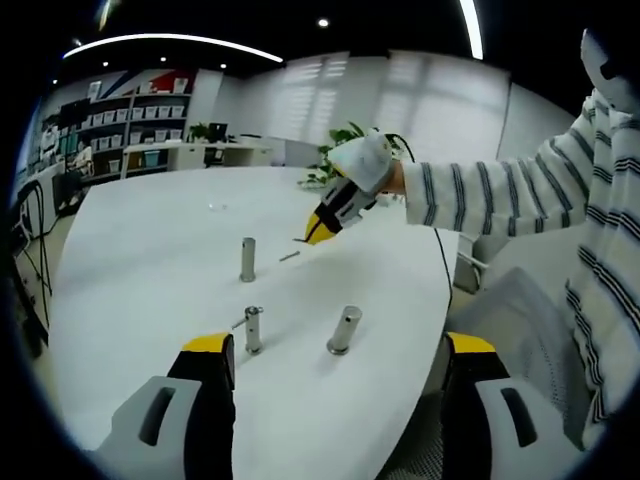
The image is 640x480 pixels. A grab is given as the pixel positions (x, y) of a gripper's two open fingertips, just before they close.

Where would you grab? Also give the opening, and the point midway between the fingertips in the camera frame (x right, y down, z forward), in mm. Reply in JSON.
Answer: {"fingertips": [[234, 258], [261, 259]], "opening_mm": 41, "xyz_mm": [-125, 21, 290]}

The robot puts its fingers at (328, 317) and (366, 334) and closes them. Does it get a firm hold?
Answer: Yes

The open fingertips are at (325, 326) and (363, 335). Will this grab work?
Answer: Yes

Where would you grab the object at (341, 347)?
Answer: [[327, 327], [362, 333]]

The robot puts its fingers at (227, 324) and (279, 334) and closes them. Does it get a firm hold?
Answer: Yes

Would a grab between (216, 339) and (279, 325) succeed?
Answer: Yes

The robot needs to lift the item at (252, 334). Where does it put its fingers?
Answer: [[232, 318], [272, 345]]

